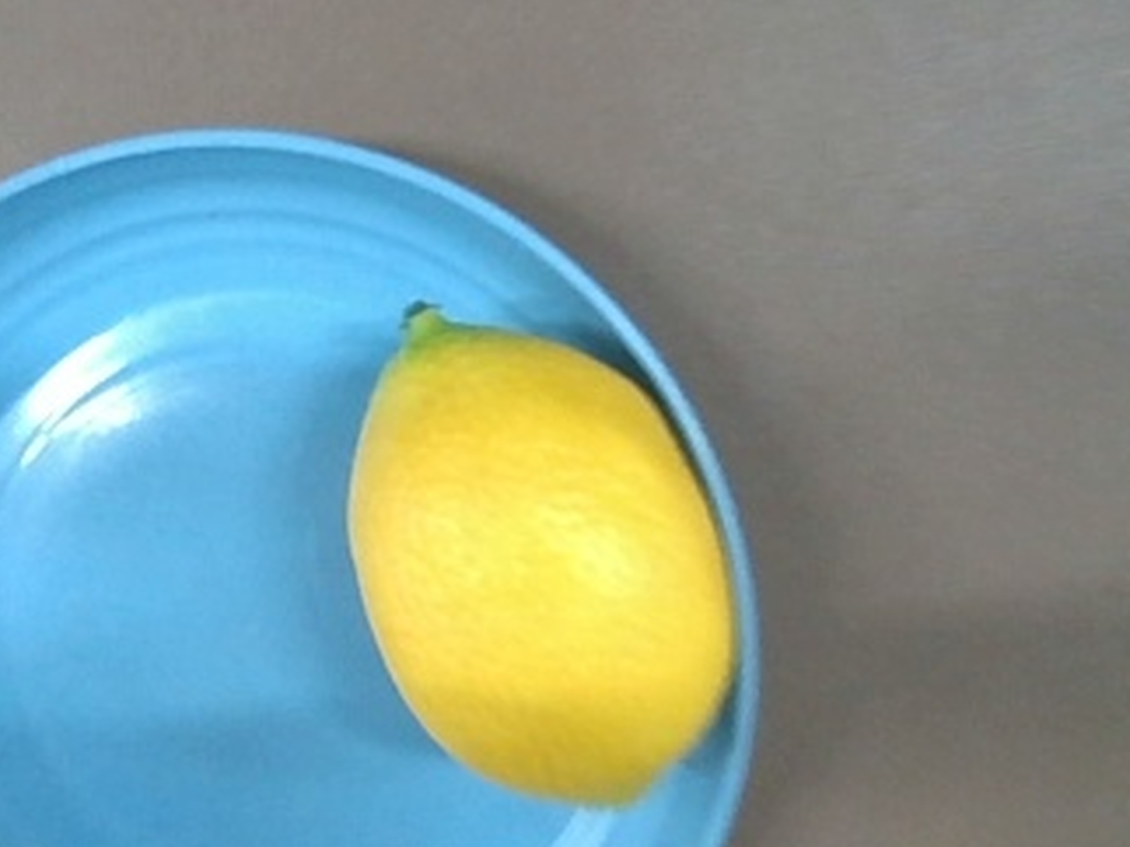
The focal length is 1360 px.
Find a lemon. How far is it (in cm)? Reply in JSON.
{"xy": [540, 568], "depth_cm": 20.5}
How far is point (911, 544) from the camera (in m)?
0.260
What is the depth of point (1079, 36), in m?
0.249
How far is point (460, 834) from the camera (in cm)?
26.3
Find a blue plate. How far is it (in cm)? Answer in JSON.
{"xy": [47, 673], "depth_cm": 26.7}
